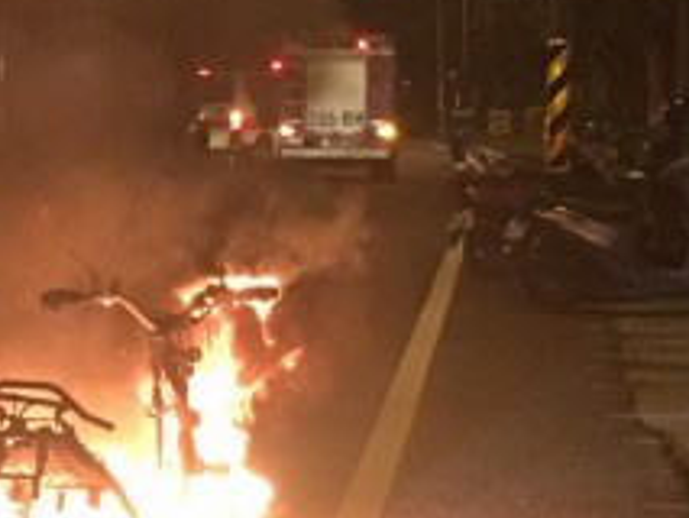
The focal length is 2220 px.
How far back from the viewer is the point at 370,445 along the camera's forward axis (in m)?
9.71

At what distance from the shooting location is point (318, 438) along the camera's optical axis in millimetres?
9913

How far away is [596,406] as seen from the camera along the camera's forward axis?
11.0m

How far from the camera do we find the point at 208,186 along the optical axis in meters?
14.1

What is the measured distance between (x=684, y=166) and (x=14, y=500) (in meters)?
9.80

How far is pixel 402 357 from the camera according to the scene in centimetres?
1271

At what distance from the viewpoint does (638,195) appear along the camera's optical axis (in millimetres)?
15330

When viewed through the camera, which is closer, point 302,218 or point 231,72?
point 231,72

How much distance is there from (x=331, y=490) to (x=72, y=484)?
3.48 meters

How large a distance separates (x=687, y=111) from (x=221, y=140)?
4905mm

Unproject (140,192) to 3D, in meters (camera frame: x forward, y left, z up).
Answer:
(12.98, 1.20, 0.39)

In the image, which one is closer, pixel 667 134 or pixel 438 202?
pixel 667 134

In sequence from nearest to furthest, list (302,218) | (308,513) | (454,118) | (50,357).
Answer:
1. (308,513)
2. (50,357)
3. (302,218)
4. (454,118)

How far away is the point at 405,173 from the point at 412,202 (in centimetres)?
958

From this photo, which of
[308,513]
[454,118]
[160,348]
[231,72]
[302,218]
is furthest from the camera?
[454,118]

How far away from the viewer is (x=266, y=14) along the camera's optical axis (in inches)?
507

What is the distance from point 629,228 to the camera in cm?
1490

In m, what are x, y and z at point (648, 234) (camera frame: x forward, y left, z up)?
(14.96, -2.03, 0.16)

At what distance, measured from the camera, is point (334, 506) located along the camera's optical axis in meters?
8.31

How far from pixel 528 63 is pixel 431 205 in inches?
1490

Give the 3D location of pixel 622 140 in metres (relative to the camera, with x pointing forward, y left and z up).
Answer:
(23.27, -2.90, 1.24)

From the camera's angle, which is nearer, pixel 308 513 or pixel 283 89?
pixel 308 513

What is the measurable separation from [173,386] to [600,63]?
49.3 meters
